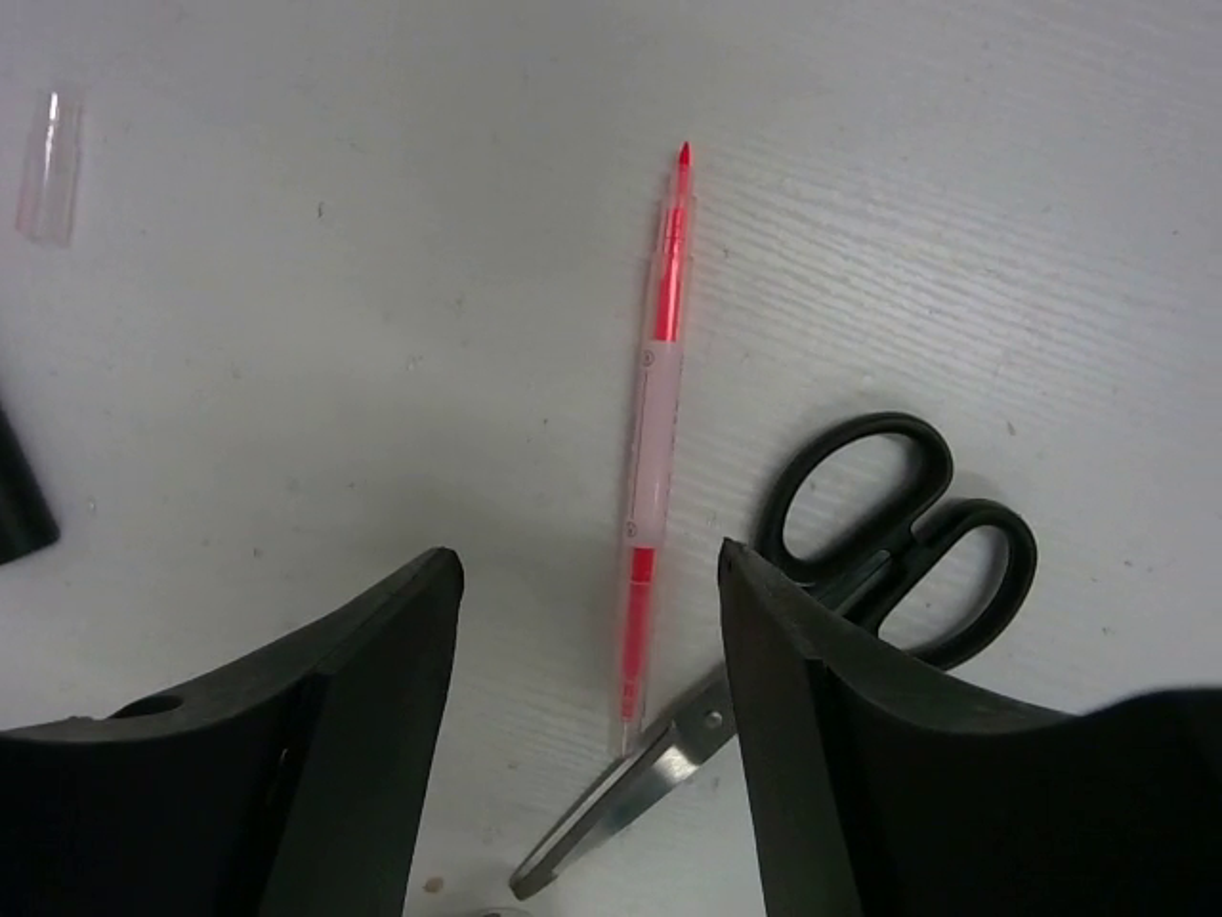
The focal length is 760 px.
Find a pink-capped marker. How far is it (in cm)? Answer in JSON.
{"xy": [663, 344], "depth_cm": 17.7}
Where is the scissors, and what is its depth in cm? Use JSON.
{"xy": [881, 558], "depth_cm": 17.7}
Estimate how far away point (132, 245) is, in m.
0.18
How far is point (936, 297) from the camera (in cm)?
17.6
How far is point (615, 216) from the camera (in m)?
0.17
